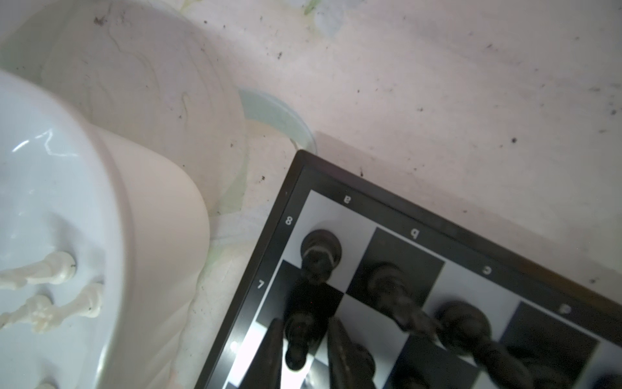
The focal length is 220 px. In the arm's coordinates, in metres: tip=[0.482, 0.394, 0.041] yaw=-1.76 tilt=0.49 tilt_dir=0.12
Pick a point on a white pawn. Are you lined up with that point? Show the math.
White pawn: at (52, 270)
Going straight down, the gripper lands at: (302, 330)
Error right in the picture ≈ -0.153 m
Error up in the picture ≈ 0.013 m
Picture right, in the arm's axes = (cos(yaw), sin(yaw)) = (cos(-1.76), sin(-1.76)) = (-0.188, -0.982)
Picture up, in the arm's axes = (-sin(yaw), cos(yaw)) = (0.982, -0.188)
Move = error right * picture right + error up * picture up = -0.153 * (-0.188, -0.982) + 0.013 * (0.982, -0.188) = (0.042, 0.148) m
New position = tip + move = (0.482, 0.394) + (0.042, 0.148) = (0.524, 0.542) m
Distance to move = sqrt(0.042^2 + 0.148^2) = 0.154 m
Lined up (within 0.02 m)? 0.154 >= 0.02, so no
